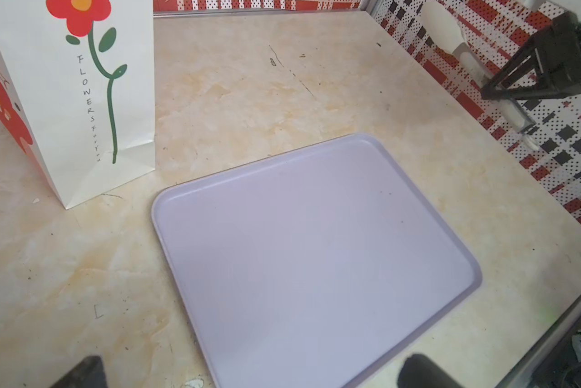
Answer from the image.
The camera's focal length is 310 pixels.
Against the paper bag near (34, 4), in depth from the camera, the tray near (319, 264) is farther.
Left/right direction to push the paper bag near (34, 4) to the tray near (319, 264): right.
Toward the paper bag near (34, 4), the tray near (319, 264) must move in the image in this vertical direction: up.
